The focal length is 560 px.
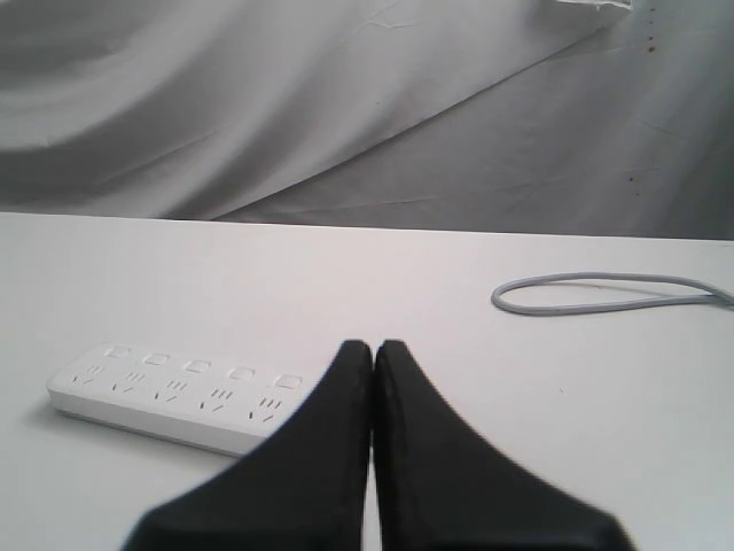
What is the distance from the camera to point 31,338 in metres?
0.569

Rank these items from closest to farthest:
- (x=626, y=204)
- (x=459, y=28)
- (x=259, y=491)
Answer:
1. (x=259, y=491)
2. (x=459, y=28)
3. (x=626, y=204)

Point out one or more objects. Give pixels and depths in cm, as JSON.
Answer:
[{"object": "power strip", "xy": [172, 395], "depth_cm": 41.7}]

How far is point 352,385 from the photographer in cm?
9.4

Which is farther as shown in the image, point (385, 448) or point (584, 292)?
point (584, 292)

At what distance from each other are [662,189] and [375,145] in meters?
0.590

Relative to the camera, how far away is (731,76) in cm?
104.6

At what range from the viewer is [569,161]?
1161mm

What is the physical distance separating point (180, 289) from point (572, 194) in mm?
860

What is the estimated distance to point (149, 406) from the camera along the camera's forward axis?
407 mm

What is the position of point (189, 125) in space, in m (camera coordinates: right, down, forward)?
(-0.385, -0.277, 1.241)

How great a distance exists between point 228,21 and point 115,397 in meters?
0.910

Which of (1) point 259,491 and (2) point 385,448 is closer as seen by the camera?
(1) point 259,491

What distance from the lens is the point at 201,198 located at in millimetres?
1313

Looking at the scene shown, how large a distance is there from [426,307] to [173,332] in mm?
249

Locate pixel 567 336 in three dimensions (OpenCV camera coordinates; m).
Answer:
(0.175, 0.074, 0.496)

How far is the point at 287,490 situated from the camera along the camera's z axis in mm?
62

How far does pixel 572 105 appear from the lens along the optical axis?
1.111m
